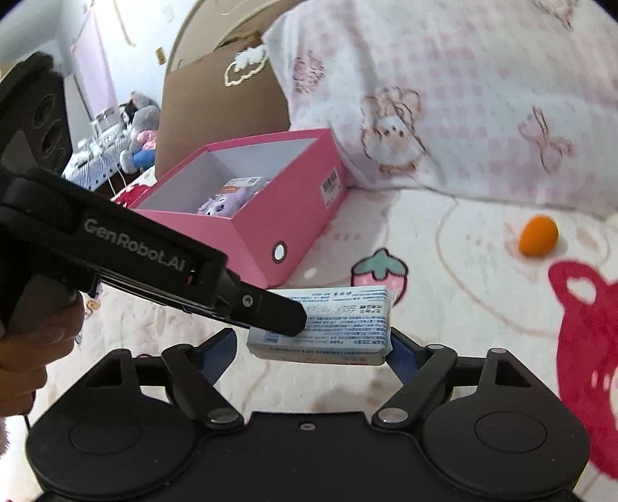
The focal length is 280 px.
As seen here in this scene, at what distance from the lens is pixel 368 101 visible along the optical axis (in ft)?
1.11

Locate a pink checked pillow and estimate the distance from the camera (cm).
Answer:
(464,97), 26.9 cm

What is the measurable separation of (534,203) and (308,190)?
10.98 inches

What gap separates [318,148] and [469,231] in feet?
0.66

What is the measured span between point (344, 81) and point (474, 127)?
0.636 ft

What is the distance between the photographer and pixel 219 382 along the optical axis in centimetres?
24.7

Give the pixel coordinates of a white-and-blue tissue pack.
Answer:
[344,321]

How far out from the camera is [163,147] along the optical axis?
0.73m

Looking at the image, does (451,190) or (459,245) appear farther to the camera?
(451,190)

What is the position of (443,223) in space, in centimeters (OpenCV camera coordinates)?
(15.6, -5.2, 30.0)

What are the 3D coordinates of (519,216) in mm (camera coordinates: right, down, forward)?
(246, -60, 264)

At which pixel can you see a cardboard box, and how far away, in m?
[291,211], 0.312 m

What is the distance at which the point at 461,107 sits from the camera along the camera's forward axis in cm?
27.6

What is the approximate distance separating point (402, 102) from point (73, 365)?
60.4cm

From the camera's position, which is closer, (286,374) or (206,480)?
(206,480)

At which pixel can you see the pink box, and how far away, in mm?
(270, 216), 287 mm

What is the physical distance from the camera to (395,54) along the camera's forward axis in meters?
0.30

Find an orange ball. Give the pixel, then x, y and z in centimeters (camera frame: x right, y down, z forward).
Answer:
[539, 236], at (22.8, -3.2, 21.5)

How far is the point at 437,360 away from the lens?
3.28 inches

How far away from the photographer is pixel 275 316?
0.13 meters

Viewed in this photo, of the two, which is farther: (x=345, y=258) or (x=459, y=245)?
(x=345, y=258)

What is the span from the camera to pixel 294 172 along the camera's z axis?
30.3cm
